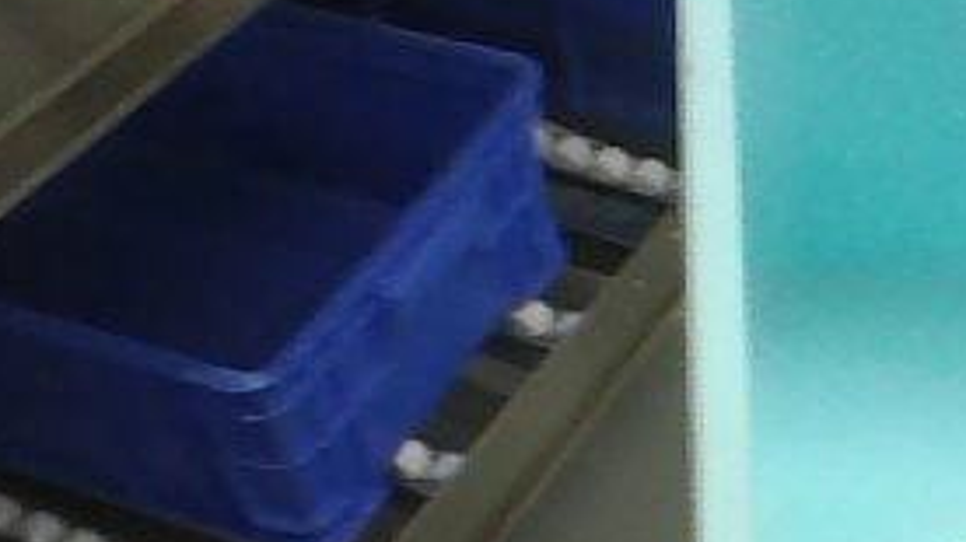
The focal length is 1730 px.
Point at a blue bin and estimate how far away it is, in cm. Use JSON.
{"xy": [99, 365], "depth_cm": 99.5}
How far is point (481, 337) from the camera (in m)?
1.226
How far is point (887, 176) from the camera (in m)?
0.245
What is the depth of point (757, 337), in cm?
25.2
